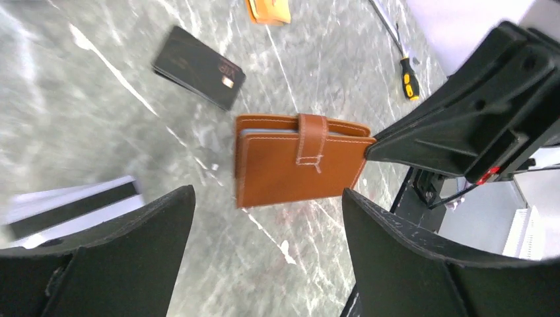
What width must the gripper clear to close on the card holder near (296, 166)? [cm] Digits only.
10.3
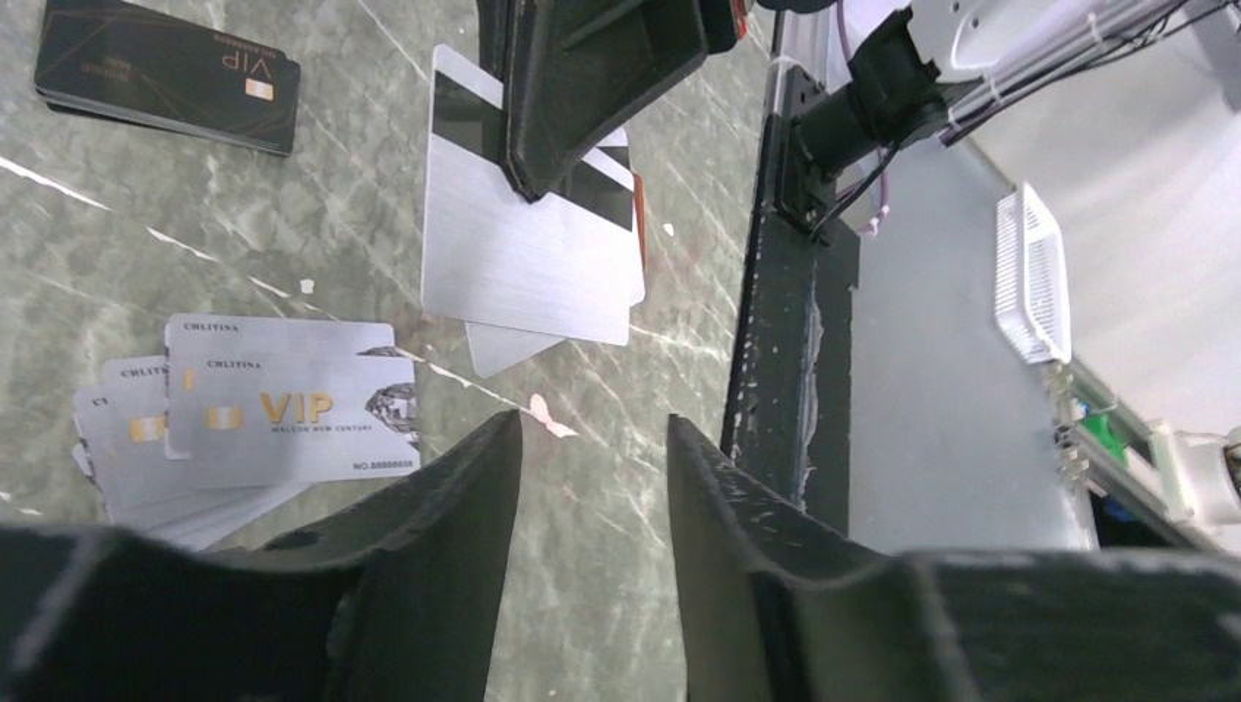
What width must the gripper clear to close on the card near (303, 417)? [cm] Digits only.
5.2
